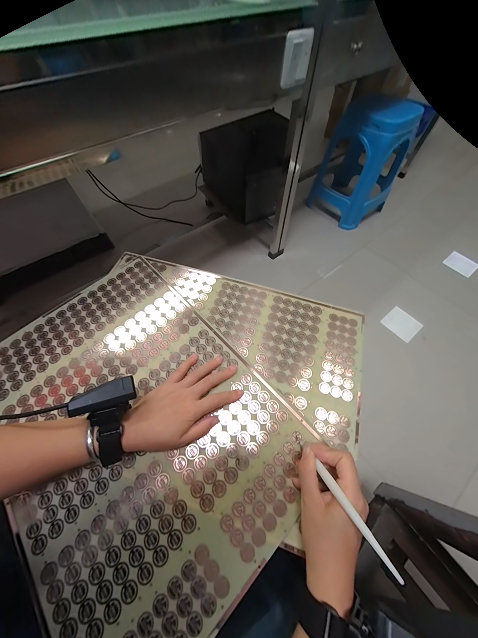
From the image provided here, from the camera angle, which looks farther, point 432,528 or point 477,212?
point 477,212

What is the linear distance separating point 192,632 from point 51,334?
447 mm

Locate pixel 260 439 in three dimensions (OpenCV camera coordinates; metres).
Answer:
(0.030, 0.170, 0.303)

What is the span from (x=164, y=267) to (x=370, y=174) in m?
1.130

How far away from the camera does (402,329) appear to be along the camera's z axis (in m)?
0.931

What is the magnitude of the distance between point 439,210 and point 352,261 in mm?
873

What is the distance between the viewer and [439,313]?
1.036 meters

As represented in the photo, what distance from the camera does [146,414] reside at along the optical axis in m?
0.286

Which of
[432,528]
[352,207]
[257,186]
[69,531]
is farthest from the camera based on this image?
[352,207]

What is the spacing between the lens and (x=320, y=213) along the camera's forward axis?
1274mm

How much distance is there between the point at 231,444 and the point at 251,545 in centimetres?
10.6

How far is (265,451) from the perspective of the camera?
29.7 cm

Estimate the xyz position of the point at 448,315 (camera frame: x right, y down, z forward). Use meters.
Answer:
(1.016, -0.017, 1.042)

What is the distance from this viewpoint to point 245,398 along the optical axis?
0.326 metres

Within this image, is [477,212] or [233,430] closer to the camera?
[233,430]

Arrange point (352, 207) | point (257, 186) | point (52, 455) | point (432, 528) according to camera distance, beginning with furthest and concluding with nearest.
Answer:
point (352, 207) → point (257, 186) → point (432, 528) → point (52, 455)

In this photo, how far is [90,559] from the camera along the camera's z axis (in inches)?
9.80

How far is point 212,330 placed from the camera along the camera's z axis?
0.384m

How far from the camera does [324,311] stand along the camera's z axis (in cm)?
40.8

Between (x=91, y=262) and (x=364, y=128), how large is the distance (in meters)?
1.405

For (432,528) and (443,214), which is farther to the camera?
(443,214)

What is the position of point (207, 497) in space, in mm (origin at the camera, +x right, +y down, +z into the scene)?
(-40, 227, 274)

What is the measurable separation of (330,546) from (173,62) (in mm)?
995
